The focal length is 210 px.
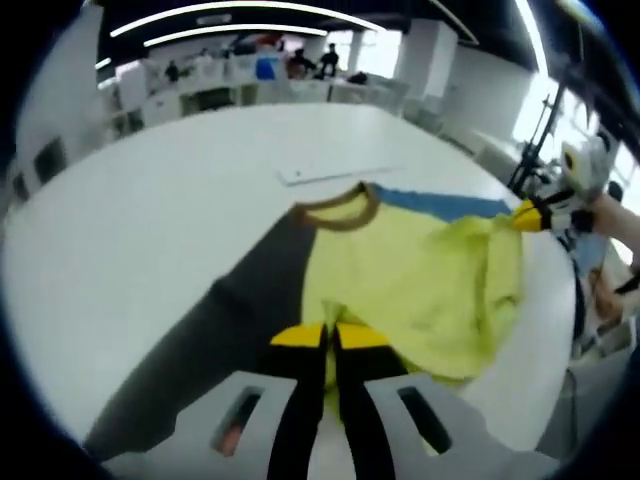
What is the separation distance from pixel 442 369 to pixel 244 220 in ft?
0.915

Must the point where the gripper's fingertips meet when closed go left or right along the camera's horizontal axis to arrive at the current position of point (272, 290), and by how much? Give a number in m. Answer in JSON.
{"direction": "left", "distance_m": 0.050}

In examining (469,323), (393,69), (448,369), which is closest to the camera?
(448,369)

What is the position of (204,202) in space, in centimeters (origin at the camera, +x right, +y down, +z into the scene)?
(-17.9, -4.6, 27.1)

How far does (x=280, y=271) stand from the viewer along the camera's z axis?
0.211 metres

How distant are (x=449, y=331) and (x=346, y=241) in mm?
157

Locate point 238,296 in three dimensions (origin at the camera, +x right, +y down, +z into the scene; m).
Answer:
(-0.085, 0.059, 0.184)

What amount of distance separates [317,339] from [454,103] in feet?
17.976

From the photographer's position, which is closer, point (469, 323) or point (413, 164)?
point (469, 323)

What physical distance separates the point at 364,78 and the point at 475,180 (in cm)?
261.1

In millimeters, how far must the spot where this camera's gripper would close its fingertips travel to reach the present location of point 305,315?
65

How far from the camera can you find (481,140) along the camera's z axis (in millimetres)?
1649

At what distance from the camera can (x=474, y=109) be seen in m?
3.233

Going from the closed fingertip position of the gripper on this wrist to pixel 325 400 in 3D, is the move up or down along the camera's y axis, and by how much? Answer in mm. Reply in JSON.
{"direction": "down", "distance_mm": 85}

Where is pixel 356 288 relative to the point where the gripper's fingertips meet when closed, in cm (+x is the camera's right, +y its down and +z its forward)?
(3.2, 0.5, 8.5)

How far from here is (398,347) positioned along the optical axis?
16.3cm

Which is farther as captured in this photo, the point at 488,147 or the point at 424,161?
the point at 488,147

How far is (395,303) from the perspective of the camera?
0.198 meters

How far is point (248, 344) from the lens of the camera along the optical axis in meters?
0.153

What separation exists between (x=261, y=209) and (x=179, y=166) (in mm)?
236

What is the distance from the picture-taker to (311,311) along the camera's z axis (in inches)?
7.29

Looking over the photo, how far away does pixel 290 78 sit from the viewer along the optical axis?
5.691 ft

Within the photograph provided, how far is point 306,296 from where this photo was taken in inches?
7.69

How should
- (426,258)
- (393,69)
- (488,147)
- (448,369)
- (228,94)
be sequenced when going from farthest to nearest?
(393,69), (228,94), (488,147), (426,258), (448,369)

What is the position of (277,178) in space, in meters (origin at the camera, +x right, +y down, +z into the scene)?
(-0.083, -0.092, 0.338)

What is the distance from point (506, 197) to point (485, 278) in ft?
1.610

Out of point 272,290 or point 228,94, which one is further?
point 228,94
